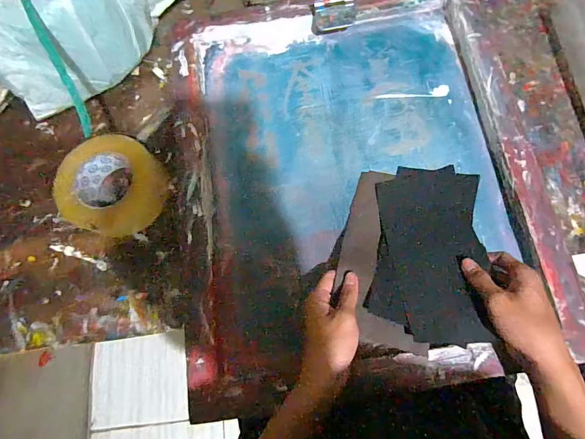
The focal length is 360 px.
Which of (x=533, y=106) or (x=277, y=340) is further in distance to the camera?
(x=533, y=106)

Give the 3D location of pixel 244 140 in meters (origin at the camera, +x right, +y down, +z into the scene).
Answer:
(-0.067, -0.115, 0.521)

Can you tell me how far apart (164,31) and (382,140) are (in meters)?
0.403

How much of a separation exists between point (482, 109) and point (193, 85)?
42.7 centimetres

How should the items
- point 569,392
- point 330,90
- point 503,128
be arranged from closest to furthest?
1. point 569,392
2. point 503,128
3. point 330,90

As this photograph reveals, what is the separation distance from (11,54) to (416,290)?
586 millimetres

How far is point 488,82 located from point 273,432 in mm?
527

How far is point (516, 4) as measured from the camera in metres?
0.548

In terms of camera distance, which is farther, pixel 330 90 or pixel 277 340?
pixel 330 90

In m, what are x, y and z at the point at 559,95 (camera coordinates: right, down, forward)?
(0.394, -0.183, 0.498)

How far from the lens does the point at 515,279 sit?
0.367m

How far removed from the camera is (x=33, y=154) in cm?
57.2

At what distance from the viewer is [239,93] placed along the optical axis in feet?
1.789

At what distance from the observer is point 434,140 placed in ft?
1.635

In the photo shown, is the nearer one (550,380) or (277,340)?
(550,380)

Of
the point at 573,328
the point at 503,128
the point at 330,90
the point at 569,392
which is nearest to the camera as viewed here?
the point at 569,392

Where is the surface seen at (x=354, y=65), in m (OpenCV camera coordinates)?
(0.096, -0.236, 0.538)

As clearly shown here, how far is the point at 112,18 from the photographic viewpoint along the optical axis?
508mm

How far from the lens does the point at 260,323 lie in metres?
0.442

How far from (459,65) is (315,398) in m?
0.506

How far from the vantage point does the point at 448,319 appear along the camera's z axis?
15.87 inches

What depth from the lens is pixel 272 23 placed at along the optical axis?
583mm

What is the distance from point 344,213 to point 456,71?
284 mm
